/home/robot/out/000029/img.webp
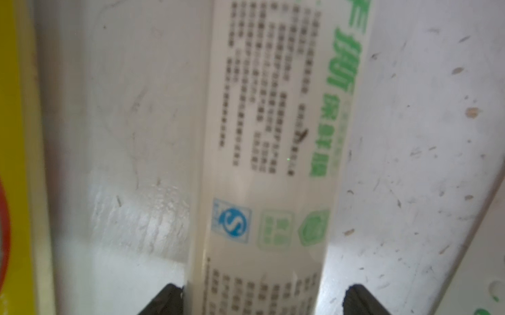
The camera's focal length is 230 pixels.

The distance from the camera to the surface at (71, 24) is 3.5 inches.
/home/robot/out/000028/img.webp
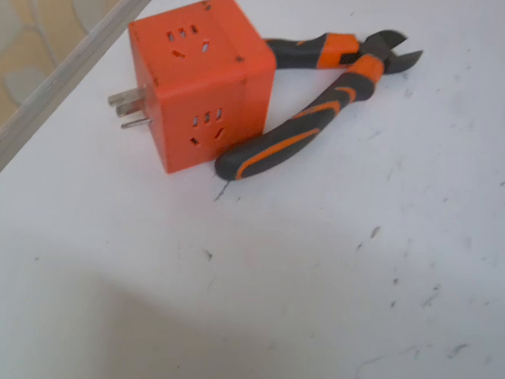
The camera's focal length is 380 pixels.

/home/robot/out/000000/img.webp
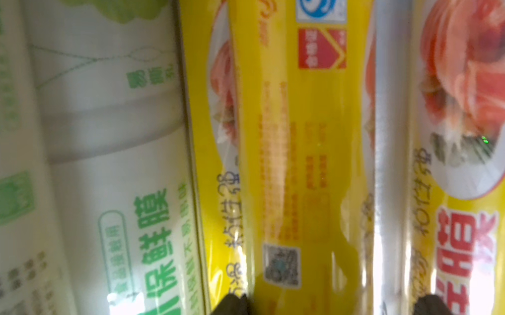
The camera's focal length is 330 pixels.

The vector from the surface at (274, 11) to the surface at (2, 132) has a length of 2.5 inches.
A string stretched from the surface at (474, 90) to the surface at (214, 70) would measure 3.1 inches.
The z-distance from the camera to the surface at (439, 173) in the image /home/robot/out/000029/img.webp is 4.2 inches.
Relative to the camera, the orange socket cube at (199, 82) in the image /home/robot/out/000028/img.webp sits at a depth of 6.9 inches.
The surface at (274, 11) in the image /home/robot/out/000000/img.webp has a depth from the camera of 2.9 inches.
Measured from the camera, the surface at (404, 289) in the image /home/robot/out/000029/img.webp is 4.7 inches away.
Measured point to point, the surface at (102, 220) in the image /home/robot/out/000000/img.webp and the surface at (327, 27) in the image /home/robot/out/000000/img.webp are 3.3 inches apart.
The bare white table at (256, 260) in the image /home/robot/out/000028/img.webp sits 7.7 inches from the camera.
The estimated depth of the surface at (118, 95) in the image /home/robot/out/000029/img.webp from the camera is 3.7 inches.
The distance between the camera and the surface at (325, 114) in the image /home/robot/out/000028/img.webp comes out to 9.1 inches.
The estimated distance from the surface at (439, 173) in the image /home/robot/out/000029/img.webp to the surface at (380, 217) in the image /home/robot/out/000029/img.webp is 1.4 inches.
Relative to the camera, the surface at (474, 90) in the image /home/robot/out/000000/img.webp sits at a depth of 3.1 inches.
